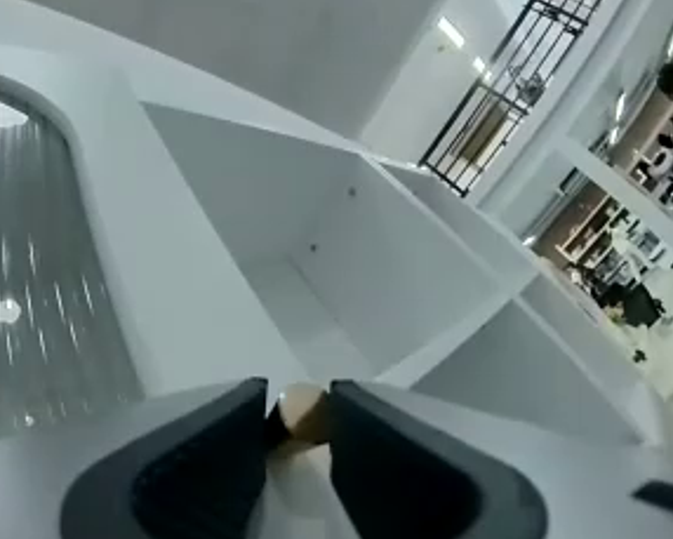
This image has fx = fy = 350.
1. I'd like the distance from the camera to the spot at (389, 85). Roughly is fine.
around 5.7 metres
2. What's the camera depth reading for the open shelves at (311, 248)? Roughly is fine.
around 0.6 metres
3. Depth check: is the spot at (509, 17) in front of the spot at (161, 104) from the camera's point of view?
no
4. Report the point-to-point distance between the open shelves at (311, 248) and the spot at (389, 85). Roughly is fine.
around 6.0 metres
5. Tell me the distance from the camera to the spot at (177, 76). Roughly is fine.
around 1.1 metres
6. what is distance of the spot at (76, 90) to the camera
Roughly is fine.
around 0.2 metres
7. How much distance separates the camera from the spot at (328, 67)? Roughly is fine.
around 5.1 metres
8. Can you tell how far the spot at (278, 78) is from the camera? Roughly is fine.
around 4.8 metres
